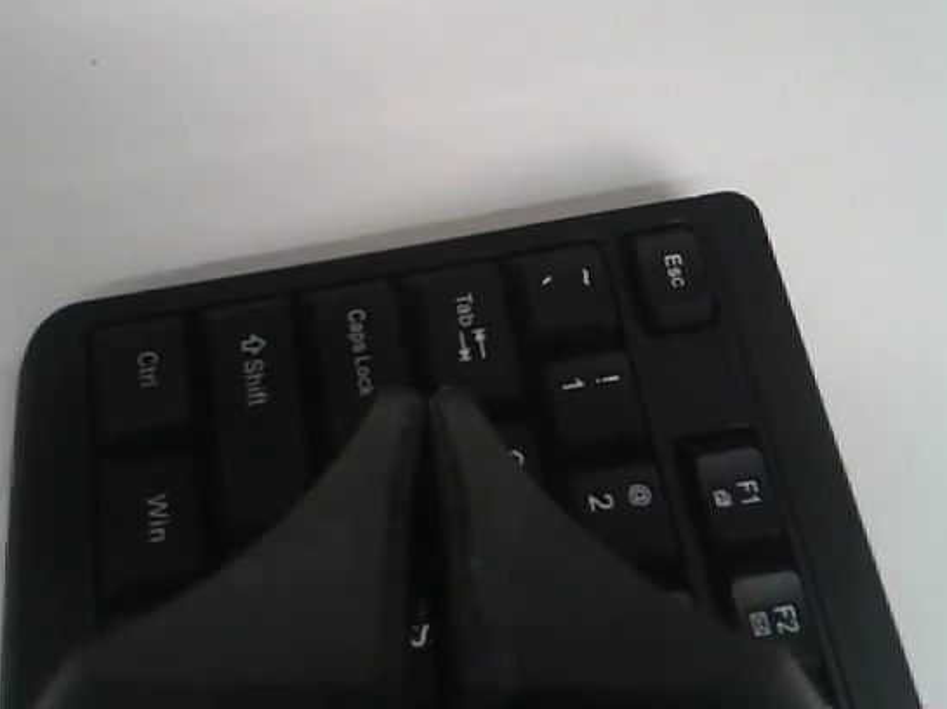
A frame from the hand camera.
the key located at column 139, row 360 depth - 15.1 centimetres
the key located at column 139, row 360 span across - 1.6 centimetres
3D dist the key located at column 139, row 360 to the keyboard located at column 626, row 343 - 8.6 centimetres
